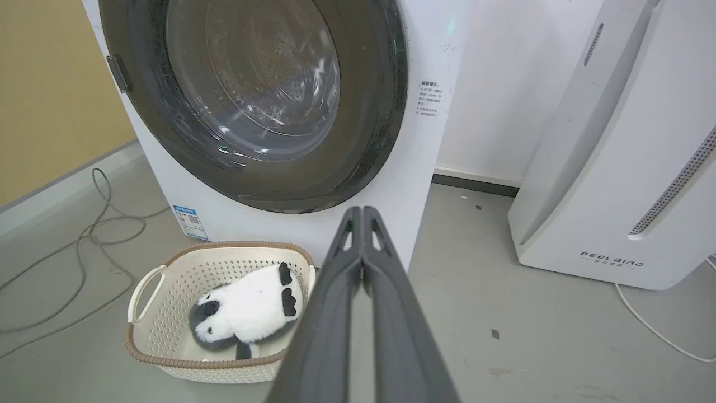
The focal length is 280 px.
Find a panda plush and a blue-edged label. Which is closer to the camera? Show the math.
Panda plush: at (247, 311), depth ≈ 50.9 cm
Blue-edged label: at (187, 216), depth ≈ 70.4 cm
Compare the depths: 50.9 < 70.4
Closer: panda plush
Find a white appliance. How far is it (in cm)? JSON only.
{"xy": [287, 94], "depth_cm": 48.1}
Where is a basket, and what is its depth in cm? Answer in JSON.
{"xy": [215, 263], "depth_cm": 60.2}
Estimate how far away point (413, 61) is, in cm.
35.7
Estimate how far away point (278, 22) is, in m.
0.406
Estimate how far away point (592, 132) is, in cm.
52.6
